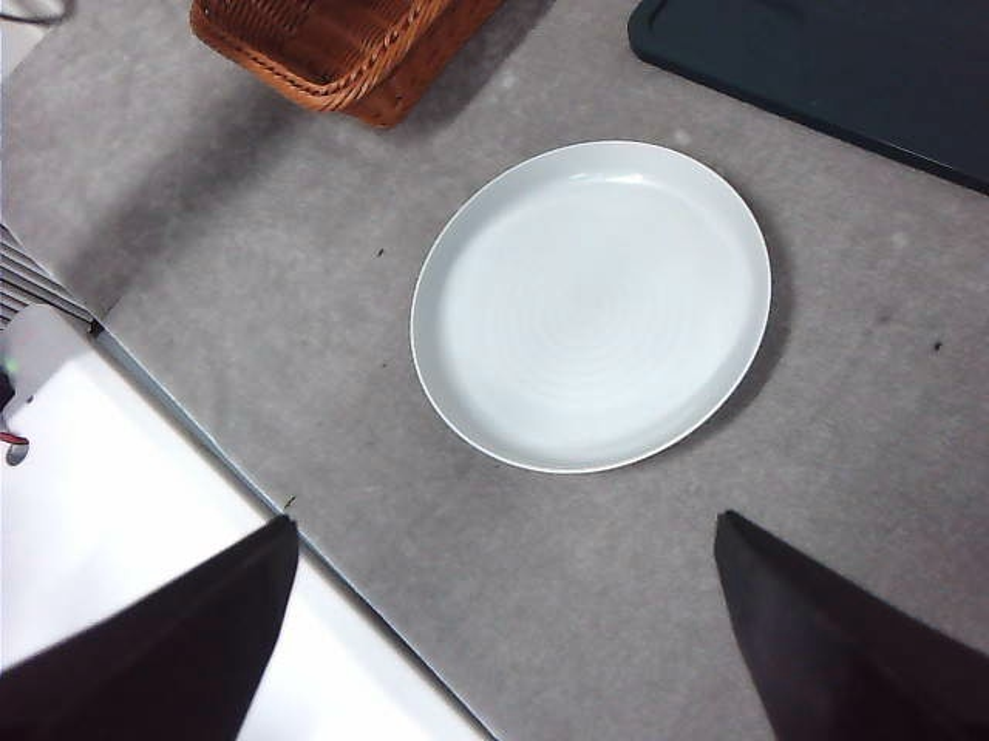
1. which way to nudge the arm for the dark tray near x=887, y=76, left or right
right
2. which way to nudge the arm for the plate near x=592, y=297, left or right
right
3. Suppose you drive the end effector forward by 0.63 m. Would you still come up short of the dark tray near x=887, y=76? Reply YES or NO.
NO
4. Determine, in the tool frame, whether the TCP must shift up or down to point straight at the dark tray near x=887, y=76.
up
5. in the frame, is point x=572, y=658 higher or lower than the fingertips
lower
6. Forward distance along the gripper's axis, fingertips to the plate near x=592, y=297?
roughly 25.1 cm
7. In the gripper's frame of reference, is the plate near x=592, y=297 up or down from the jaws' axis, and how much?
2.5 cm down
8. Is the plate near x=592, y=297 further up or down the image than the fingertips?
up
